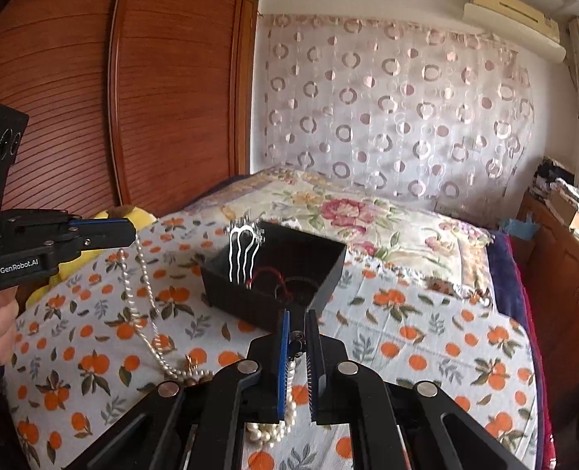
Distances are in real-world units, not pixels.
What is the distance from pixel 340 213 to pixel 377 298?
2.887 ft

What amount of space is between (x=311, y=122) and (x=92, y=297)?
6.916 feet

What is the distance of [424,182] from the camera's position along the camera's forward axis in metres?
1.835

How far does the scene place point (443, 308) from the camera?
286 millimetres

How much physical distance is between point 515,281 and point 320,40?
2.145 meters

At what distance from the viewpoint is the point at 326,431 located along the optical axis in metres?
0.165

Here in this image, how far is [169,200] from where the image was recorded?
1.061 metres

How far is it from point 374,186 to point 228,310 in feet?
6.583

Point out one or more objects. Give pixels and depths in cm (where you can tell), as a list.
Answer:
- wooden headboard (133, 100): 72.6 cm
- silver hair comb (243, 253): 31.8 cm
- orange-print cloth (423, 348): 23.6 cm
- red bracelet (267, 278)

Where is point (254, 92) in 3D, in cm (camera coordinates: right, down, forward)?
(-33.6, -134.4, 212.4)

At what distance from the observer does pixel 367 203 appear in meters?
1.261

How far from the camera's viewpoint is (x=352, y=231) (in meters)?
1.028

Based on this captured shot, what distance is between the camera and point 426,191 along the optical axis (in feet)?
6.088

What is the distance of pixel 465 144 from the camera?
1.525 metres

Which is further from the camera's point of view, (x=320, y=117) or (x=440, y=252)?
(x=320, y=117)

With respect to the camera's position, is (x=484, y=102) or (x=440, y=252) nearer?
(x=440, y=252)

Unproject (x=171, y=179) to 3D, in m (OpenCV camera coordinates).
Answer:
(-0.528, -0.256, 1.048)
